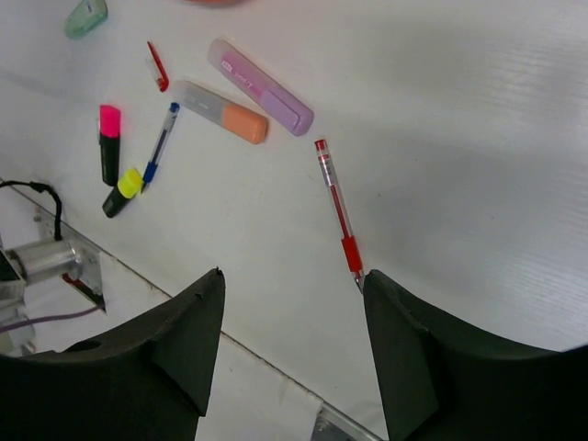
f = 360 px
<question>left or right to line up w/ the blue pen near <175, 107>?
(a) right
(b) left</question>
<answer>b</answer>
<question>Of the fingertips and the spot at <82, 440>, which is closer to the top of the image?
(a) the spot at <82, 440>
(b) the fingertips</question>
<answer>b</answer>
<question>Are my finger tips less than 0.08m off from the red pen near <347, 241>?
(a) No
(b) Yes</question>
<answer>a</answer>
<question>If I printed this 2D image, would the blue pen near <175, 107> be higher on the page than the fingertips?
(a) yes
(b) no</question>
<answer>a</answer>
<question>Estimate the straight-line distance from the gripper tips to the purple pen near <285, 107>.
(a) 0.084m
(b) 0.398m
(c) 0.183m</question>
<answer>c</answer>
